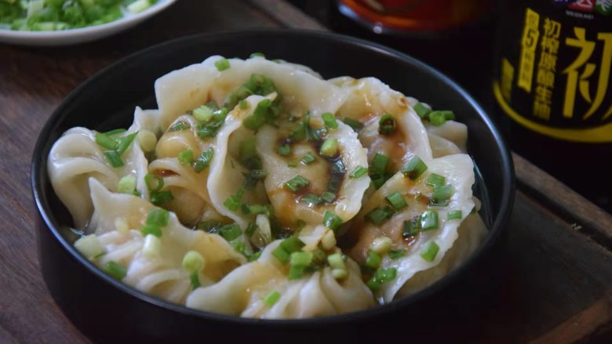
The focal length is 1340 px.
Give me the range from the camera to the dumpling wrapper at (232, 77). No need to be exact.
52cm or so.
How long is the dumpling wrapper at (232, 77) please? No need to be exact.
It measures roughly 7cm.
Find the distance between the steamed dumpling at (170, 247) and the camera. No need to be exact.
It's 45cm away.
